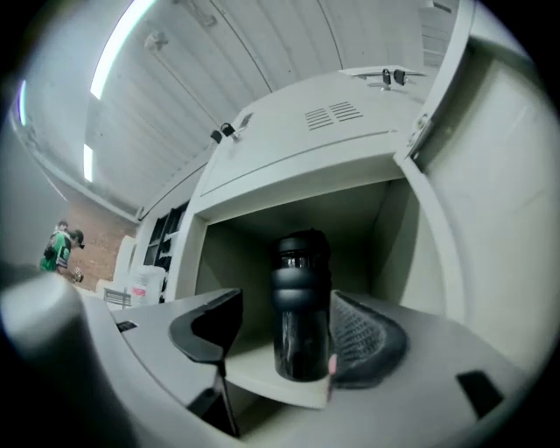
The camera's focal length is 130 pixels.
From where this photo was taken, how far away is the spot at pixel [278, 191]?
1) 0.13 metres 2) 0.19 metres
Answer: 1) 0.13 metres
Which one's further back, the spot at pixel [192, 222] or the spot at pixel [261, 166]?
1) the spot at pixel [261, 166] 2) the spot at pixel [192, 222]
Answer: 2) the spot at pixel [192, 222]
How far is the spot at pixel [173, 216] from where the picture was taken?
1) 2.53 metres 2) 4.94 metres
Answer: 1) 2.53 metres
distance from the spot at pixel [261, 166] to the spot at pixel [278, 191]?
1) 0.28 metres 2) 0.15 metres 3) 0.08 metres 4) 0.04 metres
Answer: 4) 0.04 metres
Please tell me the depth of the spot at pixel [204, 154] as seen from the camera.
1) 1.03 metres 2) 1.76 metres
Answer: 2) 1.76 metres
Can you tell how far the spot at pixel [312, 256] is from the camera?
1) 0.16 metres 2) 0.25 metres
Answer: 1) 0.16 metres
